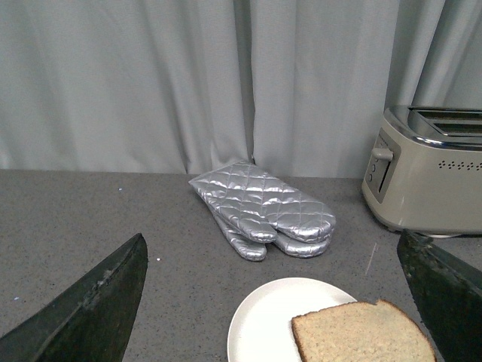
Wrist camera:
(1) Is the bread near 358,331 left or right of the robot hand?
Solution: It's right for the bread near 358,331.
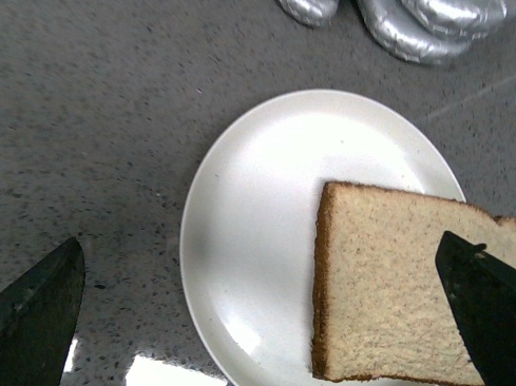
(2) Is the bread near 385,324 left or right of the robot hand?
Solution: It's right for the bread near 385,324.
